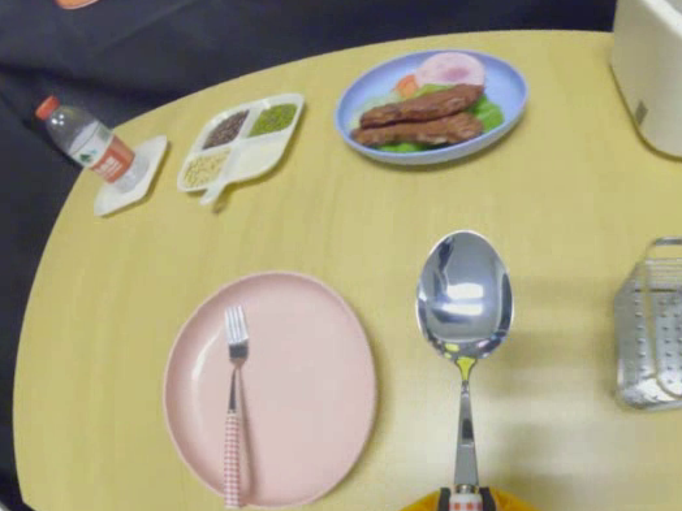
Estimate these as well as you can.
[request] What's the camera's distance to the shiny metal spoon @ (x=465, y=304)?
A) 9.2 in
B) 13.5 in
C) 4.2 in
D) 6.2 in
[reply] D)
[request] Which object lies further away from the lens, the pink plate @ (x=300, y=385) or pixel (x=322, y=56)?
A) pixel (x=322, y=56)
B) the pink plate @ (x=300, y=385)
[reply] A)
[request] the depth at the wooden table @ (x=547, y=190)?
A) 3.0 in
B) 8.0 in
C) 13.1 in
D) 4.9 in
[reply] C)
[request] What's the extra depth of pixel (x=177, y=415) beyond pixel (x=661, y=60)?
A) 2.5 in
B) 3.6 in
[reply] B)
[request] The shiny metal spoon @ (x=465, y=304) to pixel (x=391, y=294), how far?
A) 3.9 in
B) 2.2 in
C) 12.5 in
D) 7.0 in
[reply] D)
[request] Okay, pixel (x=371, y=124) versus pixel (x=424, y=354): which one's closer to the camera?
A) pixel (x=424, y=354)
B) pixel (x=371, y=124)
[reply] A)
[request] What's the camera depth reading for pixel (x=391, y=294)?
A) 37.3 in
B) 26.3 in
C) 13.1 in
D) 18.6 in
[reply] C)
